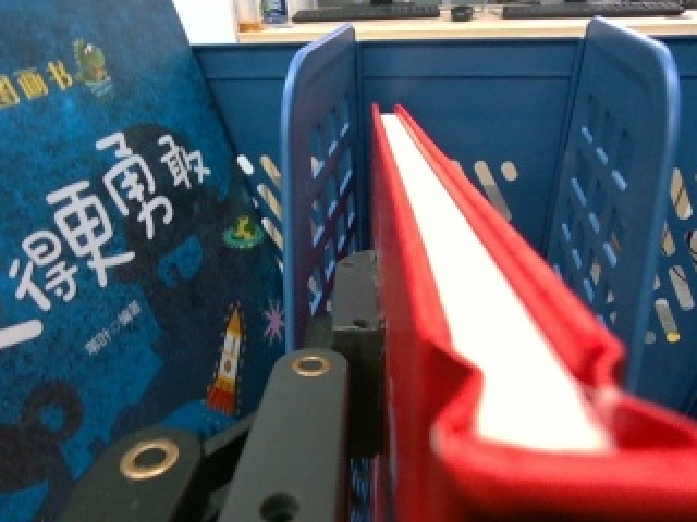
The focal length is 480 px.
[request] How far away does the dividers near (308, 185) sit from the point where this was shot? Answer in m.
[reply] Approximately 0.127 meters
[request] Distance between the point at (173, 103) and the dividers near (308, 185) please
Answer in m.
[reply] Approximately 0.081 meters
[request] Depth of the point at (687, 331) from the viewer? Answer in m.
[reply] Approximately 0.209 meters
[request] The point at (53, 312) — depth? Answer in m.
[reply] Approximately 0.126 meters
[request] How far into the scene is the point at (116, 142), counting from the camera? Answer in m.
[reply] Approximately 0.150 meters
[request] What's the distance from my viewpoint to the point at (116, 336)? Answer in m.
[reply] Approximately 0.144 meters
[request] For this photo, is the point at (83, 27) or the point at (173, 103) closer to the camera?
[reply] The point at (83, 27)
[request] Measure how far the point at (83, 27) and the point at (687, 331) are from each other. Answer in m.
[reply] Approximately 0.263 meters
